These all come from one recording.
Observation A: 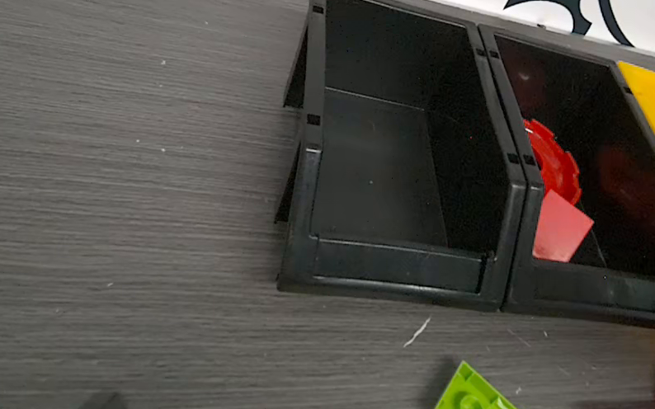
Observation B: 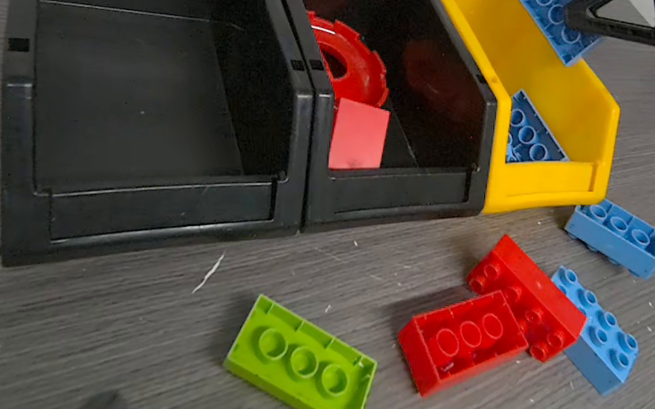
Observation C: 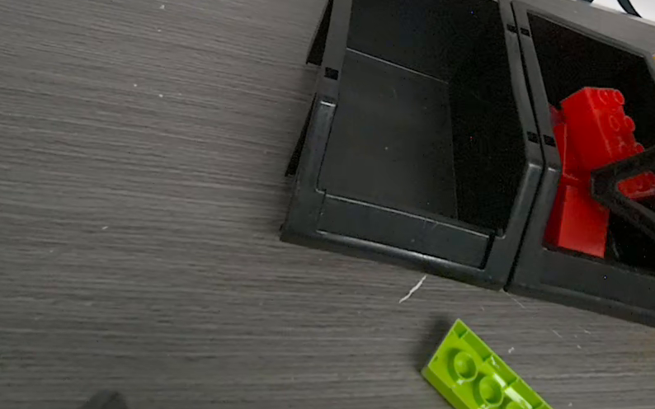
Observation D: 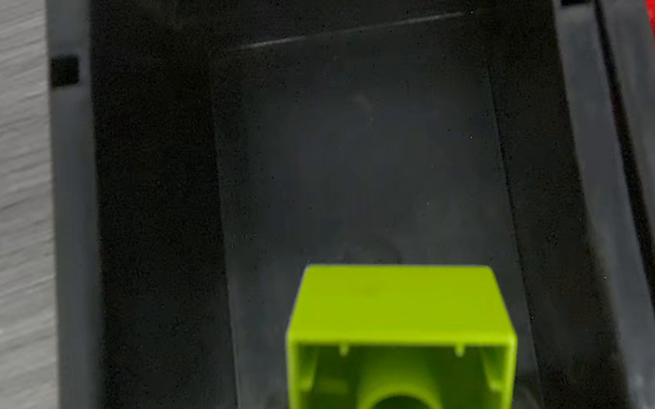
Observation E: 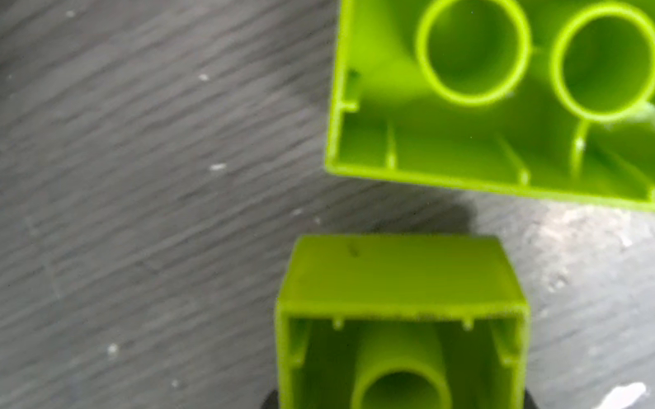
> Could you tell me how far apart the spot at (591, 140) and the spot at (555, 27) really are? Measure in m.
Looks like 0.025 m.
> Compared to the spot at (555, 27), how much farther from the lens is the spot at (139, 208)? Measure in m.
0.035 m more distance.
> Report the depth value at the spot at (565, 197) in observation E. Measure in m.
The depth is 0.064 m.
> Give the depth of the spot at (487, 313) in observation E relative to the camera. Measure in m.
Roughly 0.071 m.
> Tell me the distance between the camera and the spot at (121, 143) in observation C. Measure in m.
0.307 m.
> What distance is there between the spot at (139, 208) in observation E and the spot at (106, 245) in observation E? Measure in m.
Around 0.009 m.
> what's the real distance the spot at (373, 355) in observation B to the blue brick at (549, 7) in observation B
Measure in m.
That's roughly 0.250 m.
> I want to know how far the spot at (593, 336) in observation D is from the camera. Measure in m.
The spot at (593, 336) in observation D sits about 0.121 m away.
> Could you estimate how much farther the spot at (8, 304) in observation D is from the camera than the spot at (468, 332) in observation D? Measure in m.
by 0.142 m
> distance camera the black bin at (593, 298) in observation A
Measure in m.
I'd estimate 0.312 m.
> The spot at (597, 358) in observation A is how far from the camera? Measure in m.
The camera is 0.336 m from the spot at (597, 358) in observation A.
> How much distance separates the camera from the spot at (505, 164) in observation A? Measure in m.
Approximately 0.295 m.
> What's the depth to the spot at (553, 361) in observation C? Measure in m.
Around 0.313 m.
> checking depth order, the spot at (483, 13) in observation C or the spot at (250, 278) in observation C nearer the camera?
The spot at (250, 278) in observation C.
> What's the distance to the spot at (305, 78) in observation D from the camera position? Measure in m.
Somewhere near 0.198 m.
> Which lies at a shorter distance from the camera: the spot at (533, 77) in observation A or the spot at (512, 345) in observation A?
Should be the spot at (512, 345) in observation A.
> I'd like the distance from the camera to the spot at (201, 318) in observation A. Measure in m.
0.292 m or so.
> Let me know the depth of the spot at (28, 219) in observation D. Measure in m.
Close to 0.215 m.
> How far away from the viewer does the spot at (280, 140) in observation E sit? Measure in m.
Somewhere near 0.089 m.
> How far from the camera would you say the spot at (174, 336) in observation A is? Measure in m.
It's 0.284 m away.
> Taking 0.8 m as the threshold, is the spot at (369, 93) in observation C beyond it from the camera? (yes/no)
No.
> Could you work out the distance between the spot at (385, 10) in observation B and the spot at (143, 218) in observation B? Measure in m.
Best guess: 0.236 m.
